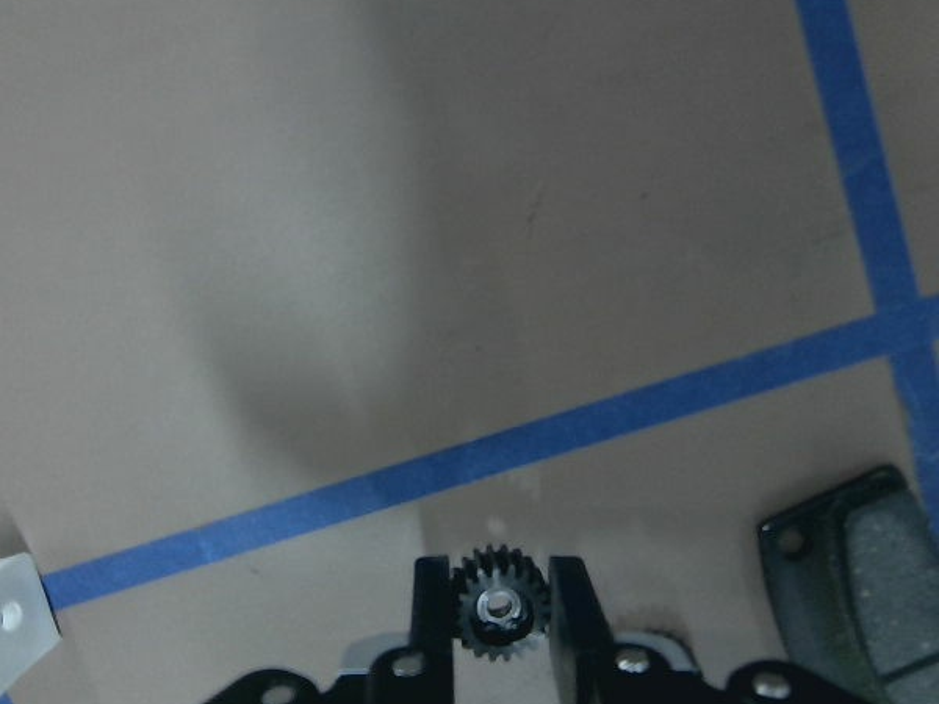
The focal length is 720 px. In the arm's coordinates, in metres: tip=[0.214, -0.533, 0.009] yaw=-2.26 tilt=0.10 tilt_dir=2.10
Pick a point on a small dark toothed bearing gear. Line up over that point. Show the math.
Small dark toothed bearing gear: at (503, 590)
Going straight down, the gripper lands at: (498, 601)
Offset right in the image ≈ 0.000 m
Offset up in the image ≈ 0.011 m
Image right, in the arm's axes = (cos(yaw), sin(yaw)) = (cos(-2.26), sin(-2.26)) = (-0.636, -0.772)
Image up, in the arm's axes = (-sin(yaw), cos(yaw)) = (0.772, -0.636)
Move = offset right × image right + offset up × image up = 0.000 × (-0.636, -0.772) + 0.011 × (0.772, -0.636) = (0.008, -0.007) m
New position = tip + move = (0.214, -0.533) + (0.008, -0.007) = (0.222, -0.540) m
Length of the move = √(0.008² + (-0.007)²) = 0.011 m
Lined up already (within 0.02 m)? 0.011 < 0.02, so yes
